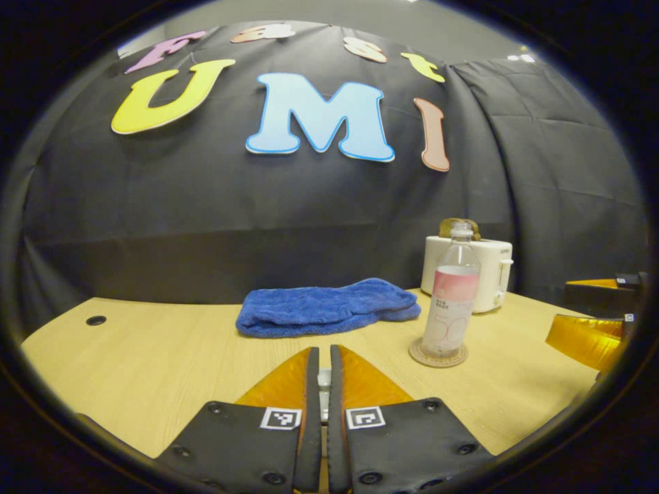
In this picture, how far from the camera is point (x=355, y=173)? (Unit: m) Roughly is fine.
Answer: 0.51 m
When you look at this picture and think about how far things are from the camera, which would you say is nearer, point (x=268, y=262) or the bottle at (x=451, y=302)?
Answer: The bottle at (x=451, y=302)
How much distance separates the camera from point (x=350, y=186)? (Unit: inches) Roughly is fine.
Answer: 20 in
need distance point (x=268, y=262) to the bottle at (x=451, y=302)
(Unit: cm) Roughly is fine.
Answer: 38 cm
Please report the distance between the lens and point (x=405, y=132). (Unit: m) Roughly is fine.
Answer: 0.56 m
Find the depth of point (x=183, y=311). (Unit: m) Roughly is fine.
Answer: 0.39 m
